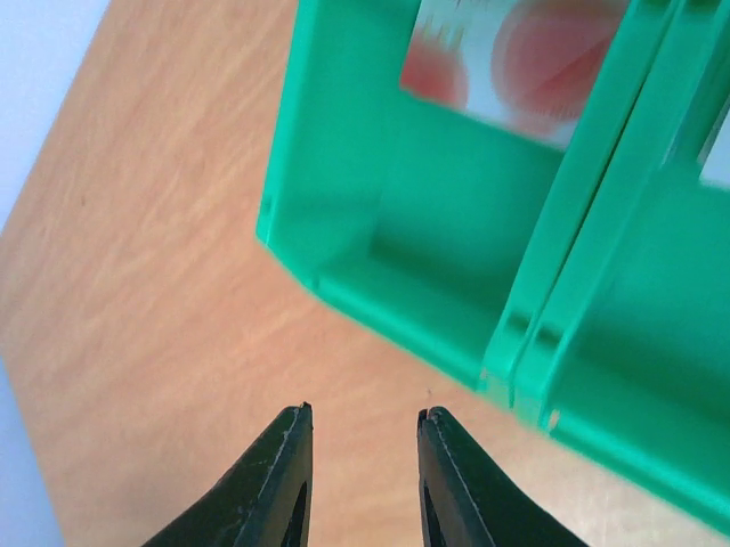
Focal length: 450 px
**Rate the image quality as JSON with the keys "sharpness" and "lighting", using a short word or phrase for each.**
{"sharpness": "somewhat blurry", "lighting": "bright"}

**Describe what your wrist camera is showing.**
Two green plastic bins sit side by side on a wooden surface, each with a pale card or label partly in view inside it. The card in the more visible bin has red shapes printed on it. Two dark gripper fingers reach in from the bottom of the view, and nothing is between them.

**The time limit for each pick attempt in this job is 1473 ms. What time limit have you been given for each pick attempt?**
1473 ms

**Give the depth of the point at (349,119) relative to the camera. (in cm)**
19.8cm

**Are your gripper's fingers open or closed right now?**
They are open, with a clear gap between the two fingers.

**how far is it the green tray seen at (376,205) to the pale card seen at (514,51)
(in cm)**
9.9cm

